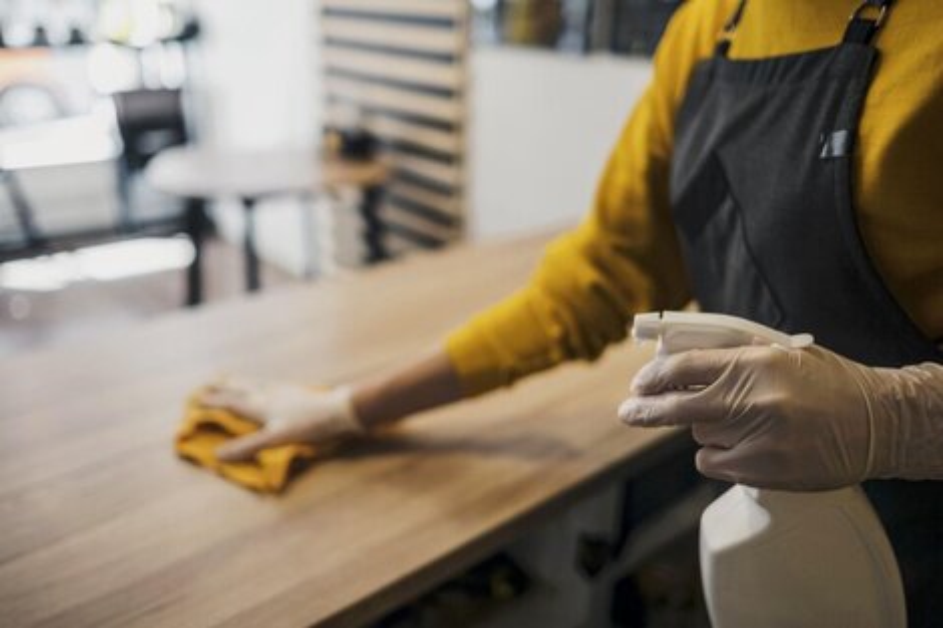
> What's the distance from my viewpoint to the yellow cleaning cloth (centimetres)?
119 centimetres
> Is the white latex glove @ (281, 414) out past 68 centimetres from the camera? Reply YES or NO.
YES
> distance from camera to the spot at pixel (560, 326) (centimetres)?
121 centimetres
